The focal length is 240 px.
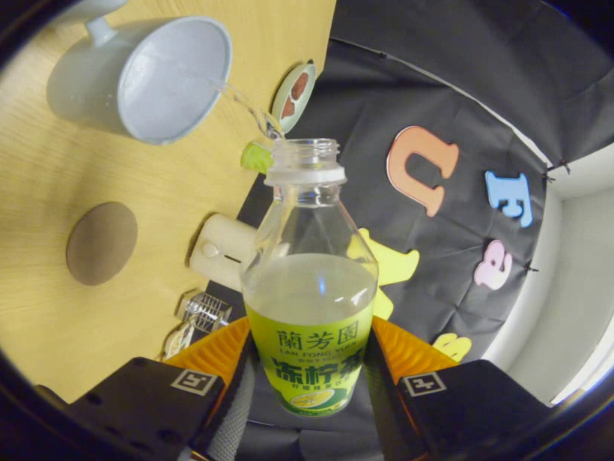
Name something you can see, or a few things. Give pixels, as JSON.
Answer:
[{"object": "round brown coaster", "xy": [102, 243]}, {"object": "pale blue cup", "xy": [159, 76]}, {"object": "round dish", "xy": [293, 94]}, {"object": "wooden table", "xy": [53, 169]}, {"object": "thin stream", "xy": [244, 103]}, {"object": "small green cap", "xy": [257, 157]}]

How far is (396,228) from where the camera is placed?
73.6 cm

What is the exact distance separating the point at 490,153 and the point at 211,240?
1.07 m

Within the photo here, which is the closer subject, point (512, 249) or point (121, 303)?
point (121, 303)

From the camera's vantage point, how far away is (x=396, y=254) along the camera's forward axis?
0.74 meters

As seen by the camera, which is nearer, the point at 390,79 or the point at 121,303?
the point at 121,303

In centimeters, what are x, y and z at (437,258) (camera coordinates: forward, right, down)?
(75.8, 45.8, 11.7)

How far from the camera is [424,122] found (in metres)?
0.70

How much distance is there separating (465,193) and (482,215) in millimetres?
132

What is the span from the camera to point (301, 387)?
100 millimetres

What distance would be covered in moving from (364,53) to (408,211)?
2.289ft

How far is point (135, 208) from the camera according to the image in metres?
0.28

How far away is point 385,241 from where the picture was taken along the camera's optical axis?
2.420 ft

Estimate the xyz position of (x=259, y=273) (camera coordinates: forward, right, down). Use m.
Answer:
(0.094, -0.019, 0.020)

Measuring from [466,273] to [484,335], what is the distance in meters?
0.42

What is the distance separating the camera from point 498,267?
2.486ft

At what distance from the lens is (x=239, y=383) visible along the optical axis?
74 mm
